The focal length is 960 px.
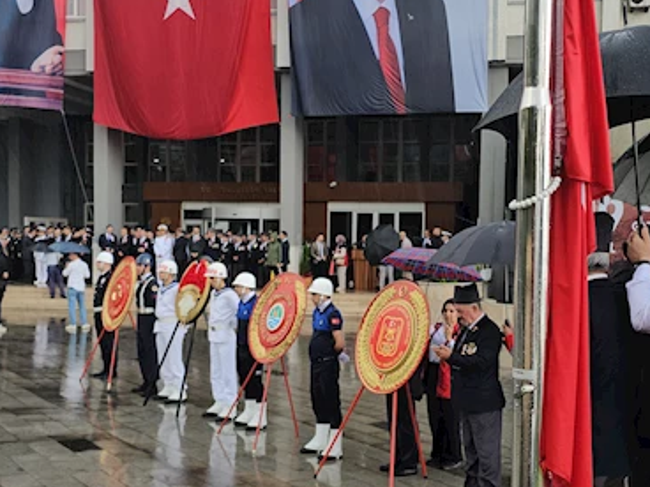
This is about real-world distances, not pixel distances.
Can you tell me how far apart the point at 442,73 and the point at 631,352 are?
2332 centimetres

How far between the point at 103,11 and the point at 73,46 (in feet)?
17.5

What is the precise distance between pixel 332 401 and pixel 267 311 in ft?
5.16

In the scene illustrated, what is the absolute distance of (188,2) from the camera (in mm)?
28047

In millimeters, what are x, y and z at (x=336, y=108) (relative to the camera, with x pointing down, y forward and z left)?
(-3929, 28145, -337)

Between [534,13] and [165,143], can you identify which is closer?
[534,13]

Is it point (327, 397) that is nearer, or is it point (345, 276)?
point (327, 397)

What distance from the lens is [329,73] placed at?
92.5 ft

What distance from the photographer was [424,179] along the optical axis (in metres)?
37.7

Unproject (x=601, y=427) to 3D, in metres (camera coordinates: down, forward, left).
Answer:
(0.92, 4.73, -1.37)

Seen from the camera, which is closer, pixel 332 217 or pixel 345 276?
pixel 345 276

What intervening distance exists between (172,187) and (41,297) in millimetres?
12382

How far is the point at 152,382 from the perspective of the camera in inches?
540

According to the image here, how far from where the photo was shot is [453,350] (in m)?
8.23

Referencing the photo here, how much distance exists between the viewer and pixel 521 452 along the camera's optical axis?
10.6 feet

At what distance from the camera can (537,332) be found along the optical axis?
322cm

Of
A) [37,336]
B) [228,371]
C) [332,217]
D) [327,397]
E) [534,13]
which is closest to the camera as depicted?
[534,13]

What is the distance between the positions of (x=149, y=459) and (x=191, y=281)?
3729 mm

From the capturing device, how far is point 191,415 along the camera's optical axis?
12.4 meters

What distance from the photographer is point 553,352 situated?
11.4 ft

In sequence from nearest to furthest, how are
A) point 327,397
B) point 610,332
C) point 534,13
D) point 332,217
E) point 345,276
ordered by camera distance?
point 534,13, point 610,332, point 327,397, point 345,276, point 332,217

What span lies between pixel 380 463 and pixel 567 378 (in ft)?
21.8

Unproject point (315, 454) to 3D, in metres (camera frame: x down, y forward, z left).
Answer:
(2.22, 10.03, 0.10)
